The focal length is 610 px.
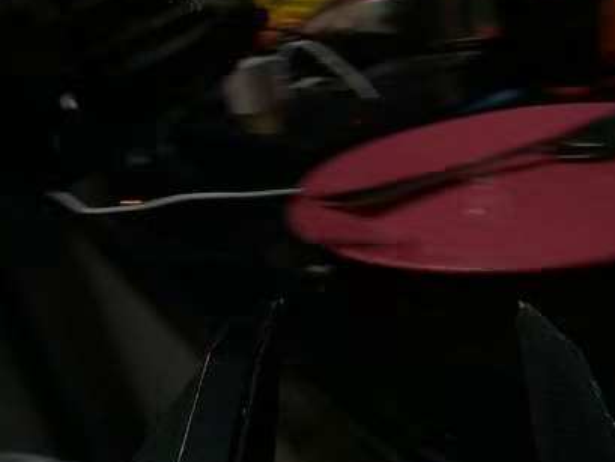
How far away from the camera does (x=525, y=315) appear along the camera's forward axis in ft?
0.327

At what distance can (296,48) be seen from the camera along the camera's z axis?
500mm

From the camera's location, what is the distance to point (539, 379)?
0.090 m

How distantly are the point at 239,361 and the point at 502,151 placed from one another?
26.2 cm

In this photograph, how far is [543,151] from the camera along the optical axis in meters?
0.296

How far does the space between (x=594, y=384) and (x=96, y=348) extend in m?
0.856

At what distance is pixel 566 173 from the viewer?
27.6 centimetres

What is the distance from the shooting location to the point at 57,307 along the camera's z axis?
0.870m

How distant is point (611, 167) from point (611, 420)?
0.752 feet

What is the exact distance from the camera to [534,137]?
1.040 feet

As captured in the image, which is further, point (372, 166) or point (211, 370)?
point (372, 166)

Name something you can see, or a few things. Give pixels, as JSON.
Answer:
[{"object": "plate", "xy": [546, 205]}]

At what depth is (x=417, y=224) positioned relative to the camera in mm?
263

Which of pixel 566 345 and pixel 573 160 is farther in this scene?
pixel 573 160

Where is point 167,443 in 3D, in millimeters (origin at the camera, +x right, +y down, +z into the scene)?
(-16, 24, 69)

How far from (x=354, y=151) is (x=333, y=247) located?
158 mm

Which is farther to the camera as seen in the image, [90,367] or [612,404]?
[90,367]

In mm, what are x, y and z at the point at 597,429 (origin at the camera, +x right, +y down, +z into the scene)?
(35, 24, 71)
